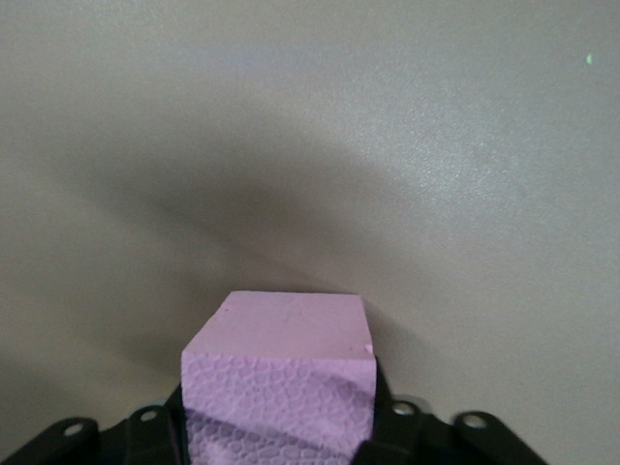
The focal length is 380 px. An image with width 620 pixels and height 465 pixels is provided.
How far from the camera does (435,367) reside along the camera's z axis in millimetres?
170

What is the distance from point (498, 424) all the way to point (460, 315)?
0.217 feet

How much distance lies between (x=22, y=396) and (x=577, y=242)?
0.271m

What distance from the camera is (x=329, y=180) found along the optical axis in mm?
157

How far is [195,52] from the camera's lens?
0.151m

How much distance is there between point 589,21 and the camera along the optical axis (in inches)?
5.53

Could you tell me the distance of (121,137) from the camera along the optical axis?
0.524ft

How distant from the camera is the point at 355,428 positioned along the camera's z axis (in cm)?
11.3

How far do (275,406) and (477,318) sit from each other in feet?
0.327

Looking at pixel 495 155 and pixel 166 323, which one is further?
pixel 166 323

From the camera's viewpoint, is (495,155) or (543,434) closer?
(495,155)

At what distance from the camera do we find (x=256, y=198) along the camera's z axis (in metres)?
0.161

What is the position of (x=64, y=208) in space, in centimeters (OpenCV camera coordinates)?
(-11.2, -1.1, 16.7)

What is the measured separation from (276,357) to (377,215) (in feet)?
0.249

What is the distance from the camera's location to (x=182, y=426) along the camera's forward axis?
116mm

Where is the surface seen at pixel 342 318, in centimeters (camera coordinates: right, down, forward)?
(1.1, 3.2, 14.1)
